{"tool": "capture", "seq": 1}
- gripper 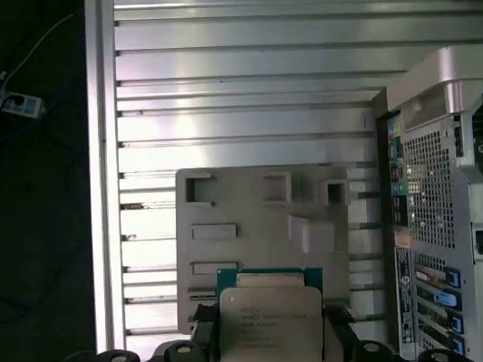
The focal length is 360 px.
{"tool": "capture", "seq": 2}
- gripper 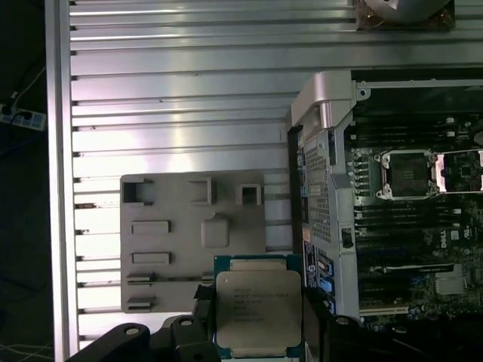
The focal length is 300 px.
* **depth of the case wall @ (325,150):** 0.326 metres
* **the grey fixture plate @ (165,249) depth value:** 0.448 metres
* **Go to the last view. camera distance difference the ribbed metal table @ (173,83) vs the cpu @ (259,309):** 0.322 metres
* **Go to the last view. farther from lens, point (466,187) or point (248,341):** point (466,187)
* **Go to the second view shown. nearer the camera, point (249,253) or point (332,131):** point (332,131)
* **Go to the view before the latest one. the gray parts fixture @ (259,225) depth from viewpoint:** 0.453 metres
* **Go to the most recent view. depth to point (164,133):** 0.462 metres
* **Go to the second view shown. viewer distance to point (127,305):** 0.422 metres
